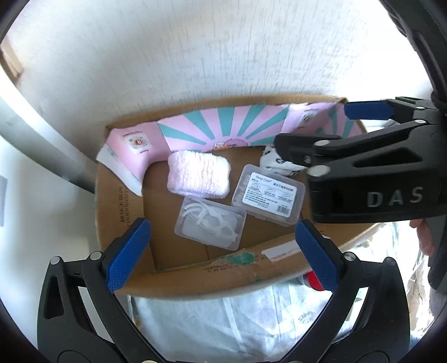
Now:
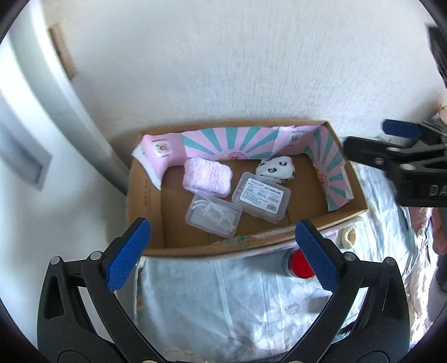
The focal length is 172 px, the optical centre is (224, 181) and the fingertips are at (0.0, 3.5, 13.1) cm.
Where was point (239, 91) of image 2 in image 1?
[233, 57]
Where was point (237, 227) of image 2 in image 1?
[241, 236]
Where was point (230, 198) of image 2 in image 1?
[230, 201]
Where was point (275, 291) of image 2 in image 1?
[288, 302]
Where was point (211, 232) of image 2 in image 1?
[209, 244]
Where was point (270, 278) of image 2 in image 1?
[282, 289]
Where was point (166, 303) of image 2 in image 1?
[166, 322]
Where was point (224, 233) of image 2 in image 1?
[226, 244]
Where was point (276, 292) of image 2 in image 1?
[289, 303]
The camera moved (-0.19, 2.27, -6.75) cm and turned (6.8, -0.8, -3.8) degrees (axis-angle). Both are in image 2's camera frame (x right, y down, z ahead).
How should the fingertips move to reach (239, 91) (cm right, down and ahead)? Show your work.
Same point in image 1: (233, 57)
Lens distortion: too large to triangulate
Estimated depth ≈ 21.3 cm
Right of the camera ≈ 2.1 cm
Down from the camera ≈ -12.5 cm
From the fingertips = (right, down, depth) − fingertips = (2.1, -12.5, 21.3) − (0.0, 3.5, 13.1) = (2.1, -16.0, 8.2) cm
Would closing now pinch that exact spot? no
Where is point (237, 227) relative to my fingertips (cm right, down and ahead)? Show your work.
Same point in image 1: (241, 236)
Lens distortion: small
Without the rotation = (241, 236) rotated by (-6.8, 0.8, 3.8) degrees = (240, 261)
Disparity in y = 261 − 227 = 34 px
Pixels from centre = 261 − 181 = 80 px
Depth = (focal length × move down − pixels from centre × move ahead) / disparity = (172 × 2.27 − 80 × (-6.75)) / 34 = (390.44 − (-540)) / 34 = 930.44 / 34 = 27.4 cm
Right of the camera ≈ 2.1 cm
Down from the camera ≈ 7.6 cm
From the fingertips = (right, down, depth) − fingertips = (2.1, 7.6, 27.4) − (0.0, 3.5, 13.1) = (2.1, 4.1, 14.3) cm
Would closing now pinch that exact spot? no
